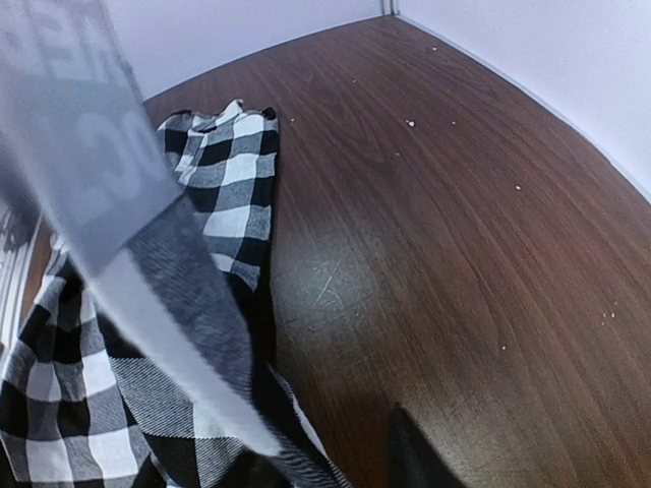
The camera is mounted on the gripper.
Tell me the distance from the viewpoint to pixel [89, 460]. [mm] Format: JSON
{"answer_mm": 199}
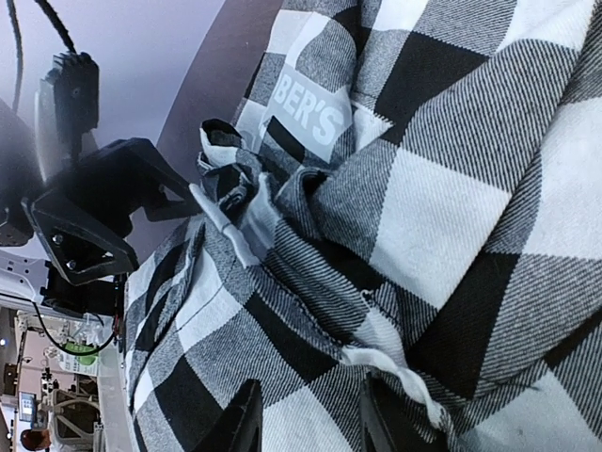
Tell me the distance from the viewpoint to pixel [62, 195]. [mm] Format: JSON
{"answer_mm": 156}
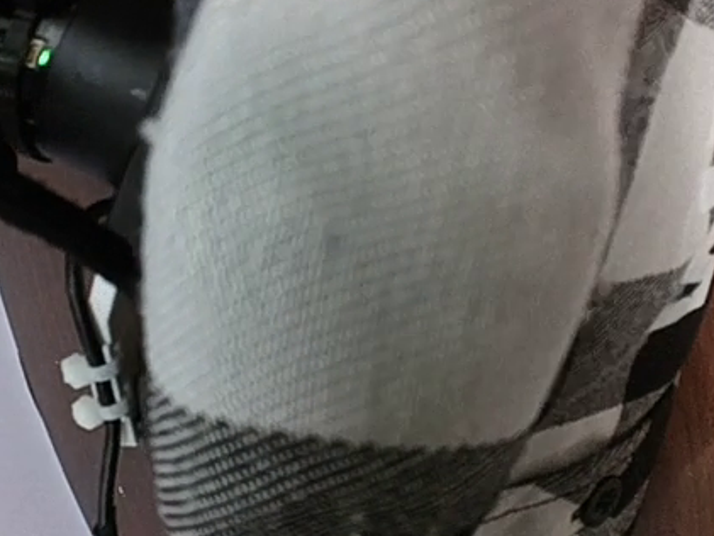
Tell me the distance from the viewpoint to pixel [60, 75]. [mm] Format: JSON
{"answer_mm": 114}
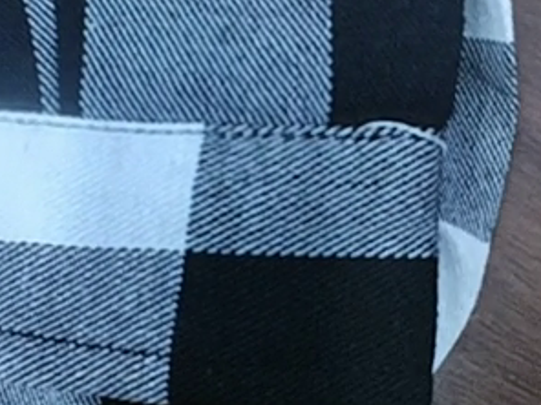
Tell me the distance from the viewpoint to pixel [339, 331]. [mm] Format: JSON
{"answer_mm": 86}
